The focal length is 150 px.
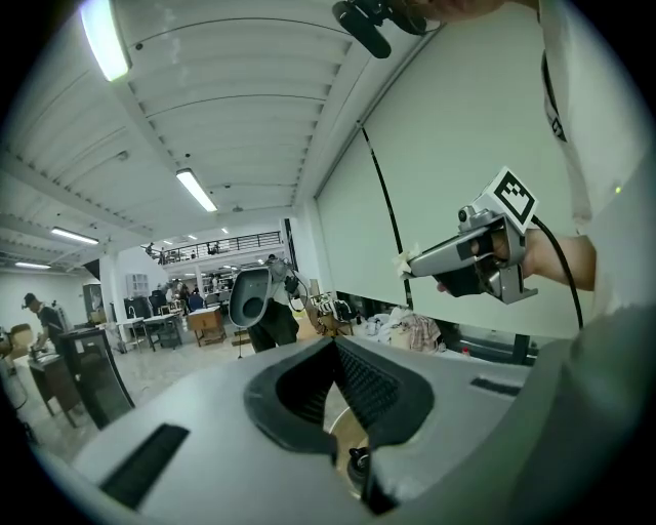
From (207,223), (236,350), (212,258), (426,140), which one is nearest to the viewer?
(426,140)

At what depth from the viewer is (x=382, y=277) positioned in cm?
157.0

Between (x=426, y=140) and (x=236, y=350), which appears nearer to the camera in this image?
(x=426, y=140)

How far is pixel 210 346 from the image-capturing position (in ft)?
8.729

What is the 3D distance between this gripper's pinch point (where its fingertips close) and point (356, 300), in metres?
2.357

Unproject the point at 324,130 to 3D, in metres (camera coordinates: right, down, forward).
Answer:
(-0.057, -1.556, 1.532)

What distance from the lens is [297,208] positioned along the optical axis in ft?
11.726

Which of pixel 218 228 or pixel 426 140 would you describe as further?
pixel 218 228

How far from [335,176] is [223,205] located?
2.541m

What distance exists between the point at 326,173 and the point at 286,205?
5.963ft

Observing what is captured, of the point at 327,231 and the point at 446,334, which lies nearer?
the point at 446,334

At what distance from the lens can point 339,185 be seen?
204.8 cm

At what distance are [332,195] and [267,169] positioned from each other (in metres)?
1.164

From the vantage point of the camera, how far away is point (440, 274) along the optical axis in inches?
7.39

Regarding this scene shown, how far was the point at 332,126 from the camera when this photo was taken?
4.581ft

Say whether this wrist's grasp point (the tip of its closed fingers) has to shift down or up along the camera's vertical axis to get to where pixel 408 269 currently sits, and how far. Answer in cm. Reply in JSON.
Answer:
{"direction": "up", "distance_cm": 4.2}

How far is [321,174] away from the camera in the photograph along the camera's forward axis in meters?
2.284

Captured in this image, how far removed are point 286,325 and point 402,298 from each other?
3.420ft

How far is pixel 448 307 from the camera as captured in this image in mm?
935

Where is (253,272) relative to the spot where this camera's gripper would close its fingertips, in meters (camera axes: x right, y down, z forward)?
(-0.565, 0.032, 0.966)

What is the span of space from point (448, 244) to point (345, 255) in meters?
2.116

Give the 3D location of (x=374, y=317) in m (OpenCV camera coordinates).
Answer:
(0.583, 0.729, 1.881)

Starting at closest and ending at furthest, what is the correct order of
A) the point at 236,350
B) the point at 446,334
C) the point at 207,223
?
the point at 446,334 → the point at 236,350 → the point at 207,223

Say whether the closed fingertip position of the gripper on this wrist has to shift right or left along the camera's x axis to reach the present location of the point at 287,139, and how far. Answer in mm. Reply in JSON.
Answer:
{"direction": "left", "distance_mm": 557}

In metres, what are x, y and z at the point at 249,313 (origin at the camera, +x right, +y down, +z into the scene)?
(-0.549, 0.363, 0.971)

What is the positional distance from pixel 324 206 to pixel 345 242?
930mm

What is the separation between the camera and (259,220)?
141.36 inches
